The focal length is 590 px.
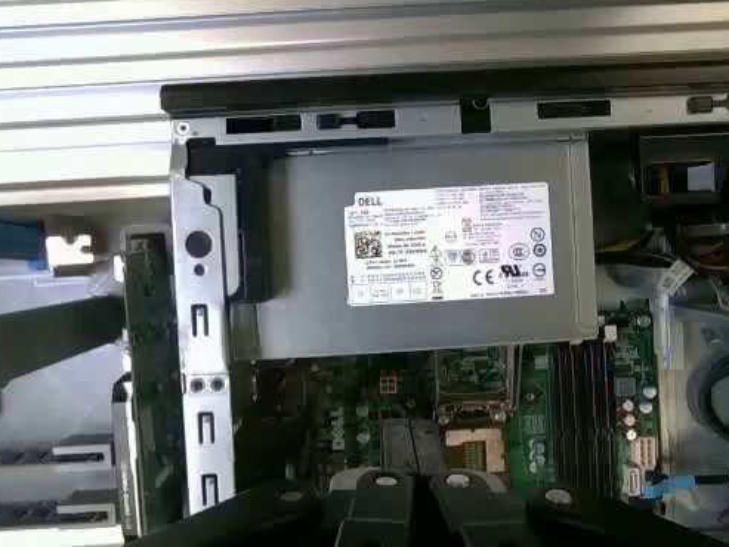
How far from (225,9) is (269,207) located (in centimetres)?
21.3

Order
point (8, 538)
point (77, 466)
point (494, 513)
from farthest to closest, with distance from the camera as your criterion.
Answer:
1. point (8, 538)
2. point (77, 466)
3. point (494, 513)

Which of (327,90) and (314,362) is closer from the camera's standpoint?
(327,90)

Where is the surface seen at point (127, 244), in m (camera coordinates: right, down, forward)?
(-0.123, -0.015, 0.305)

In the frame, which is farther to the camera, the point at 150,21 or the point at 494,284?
the point at 150,21

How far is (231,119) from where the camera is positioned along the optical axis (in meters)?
0.208

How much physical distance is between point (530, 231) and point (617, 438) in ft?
0.678

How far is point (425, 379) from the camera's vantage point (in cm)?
36.4

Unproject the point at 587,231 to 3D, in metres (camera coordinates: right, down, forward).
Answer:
(0.085, -0.016, 0.220)

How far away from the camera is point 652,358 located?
36.8 cm

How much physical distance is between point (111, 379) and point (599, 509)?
339mm

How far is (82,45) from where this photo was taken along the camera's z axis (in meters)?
0.370

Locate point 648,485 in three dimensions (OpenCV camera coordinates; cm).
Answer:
(17.4, 13.0, 35.7)

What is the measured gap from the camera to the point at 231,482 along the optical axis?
208 mm

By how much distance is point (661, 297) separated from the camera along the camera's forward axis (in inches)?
14.58

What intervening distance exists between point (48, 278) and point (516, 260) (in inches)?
11.66

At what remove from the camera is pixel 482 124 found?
0.685 feet

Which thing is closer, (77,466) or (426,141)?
(426,141)

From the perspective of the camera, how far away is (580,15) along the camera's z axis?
363 mm

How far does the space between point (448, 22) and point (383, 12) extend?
42mm

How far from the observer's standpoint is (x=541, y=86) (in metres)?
0.207

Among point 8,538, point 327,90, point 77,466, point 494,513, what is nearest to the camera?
point 494,513

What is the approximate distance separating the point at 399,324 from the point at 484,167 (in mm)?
67
